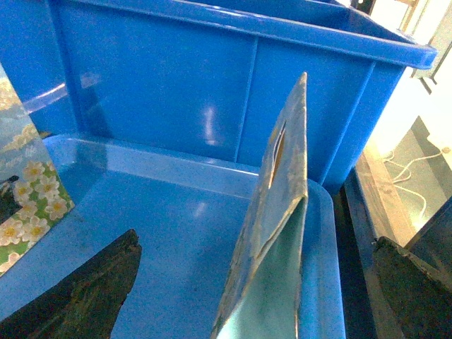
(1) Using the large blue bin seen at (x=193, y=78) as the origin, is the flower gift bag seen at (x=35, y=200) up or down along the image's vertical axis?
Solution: down
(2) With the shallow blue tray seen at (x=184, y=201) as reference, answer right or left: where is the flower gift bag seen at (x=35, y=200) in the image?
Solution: left
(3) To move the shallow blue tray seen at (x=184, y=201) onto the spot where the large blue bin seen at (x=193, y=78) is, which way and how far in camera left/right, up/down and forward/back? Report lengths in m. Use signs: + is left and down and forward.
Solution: [-0.01, -0.12, -0.04]
